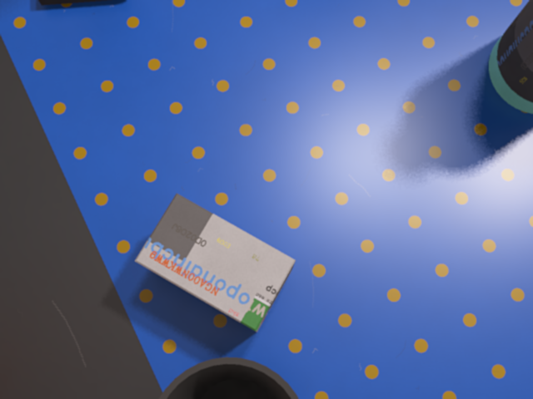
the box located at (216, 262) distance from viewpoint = 32.8 centimeters
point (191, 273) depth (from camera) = 32.7 centimeters
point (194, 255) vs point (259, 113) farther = point (259, 113)
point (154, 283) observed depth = 38.0 centimeters
